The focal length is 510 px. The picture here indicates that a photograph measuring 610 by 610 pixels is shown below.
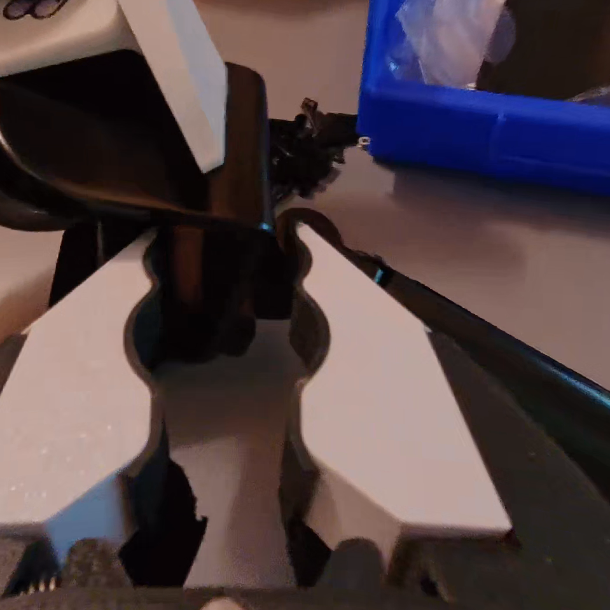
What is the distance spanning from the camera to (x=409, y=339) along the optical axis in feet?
0.315

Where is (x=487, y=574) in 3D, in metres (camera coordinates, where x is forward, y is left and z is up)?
(0.064, -0.019, -0.030)

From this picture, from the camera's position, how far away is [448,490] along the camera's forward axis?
0.072 meters

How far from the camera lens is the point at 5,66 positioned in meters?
0.109

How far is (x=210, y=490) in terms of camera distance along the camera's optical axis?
18.1 cm

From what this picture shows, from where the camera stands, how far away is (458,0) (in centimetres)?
29.5

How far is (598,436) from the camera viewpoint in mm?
171

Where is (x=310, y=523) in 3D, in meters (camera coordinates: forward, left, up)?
(0.079, 0.000, -0.032)

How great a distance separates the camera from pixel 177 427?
0.636 feet

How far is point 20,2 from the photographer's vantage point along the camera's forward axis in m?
0.115

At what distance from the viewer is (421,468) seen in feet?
0.243
